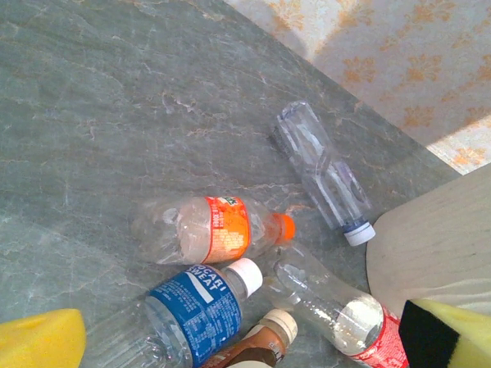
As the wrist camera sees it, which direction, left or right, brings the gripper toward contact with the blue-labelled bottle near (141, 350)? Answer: Left
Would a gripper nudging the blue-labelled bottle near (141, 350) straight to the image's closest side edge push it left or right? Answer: Left
